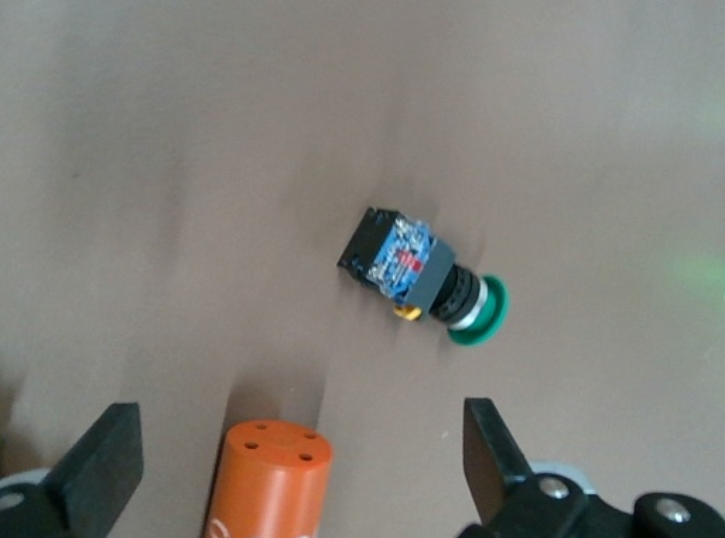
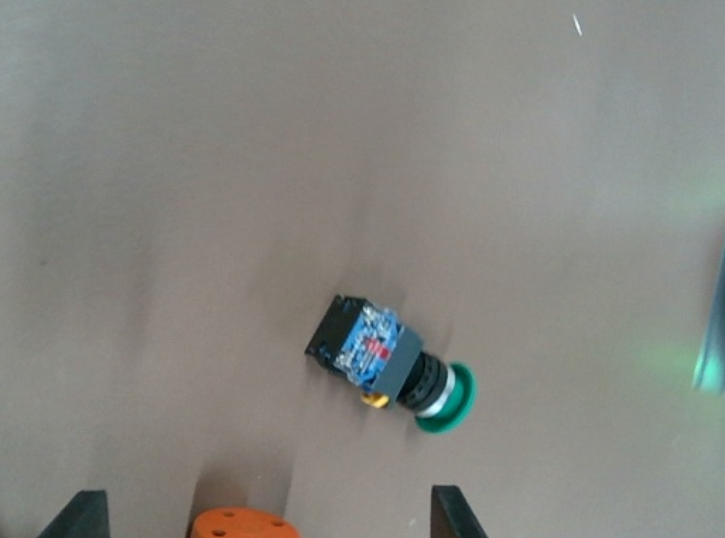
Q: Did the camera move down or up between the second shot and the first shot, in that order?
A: down
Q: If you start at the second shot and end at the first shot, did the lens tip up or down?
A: down
